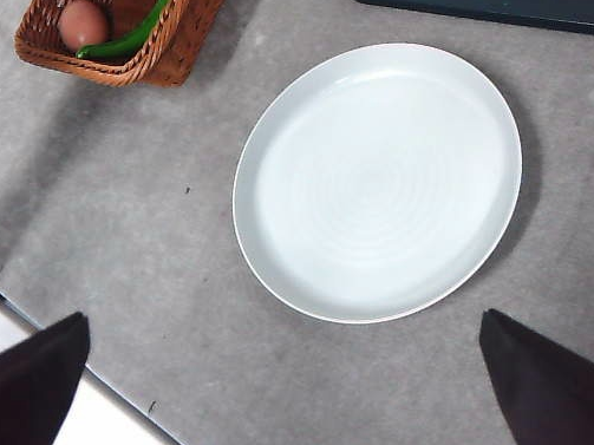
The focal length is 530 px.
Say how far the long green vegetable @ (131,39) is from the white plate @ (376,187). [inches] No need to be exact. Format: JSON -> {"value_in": 10}
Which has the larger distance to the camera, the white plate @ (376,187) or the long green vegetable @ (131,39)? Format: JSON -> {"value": "long green vegetable"}
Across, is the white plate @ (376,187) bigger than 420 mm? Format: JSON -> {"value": false}
